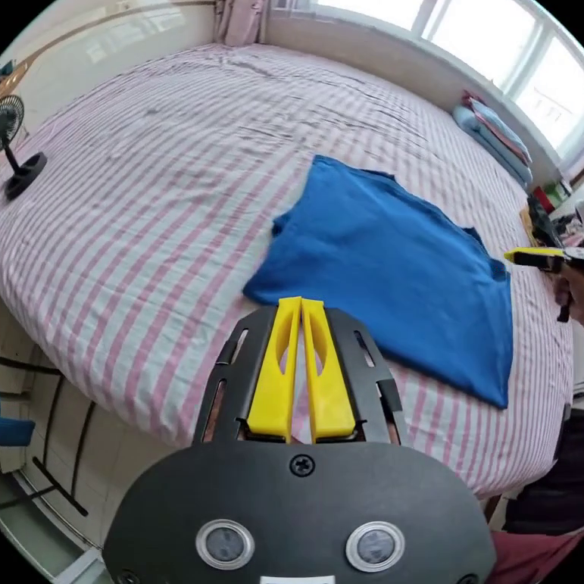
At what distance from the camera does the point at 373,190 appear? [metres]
I'd estimate 0.379 m.
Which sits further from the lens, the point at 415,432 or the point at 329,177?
The point at 329,177 lies farther out.
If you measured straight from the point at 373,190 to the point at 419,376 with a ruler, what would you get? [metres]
About 0.345 m apart.
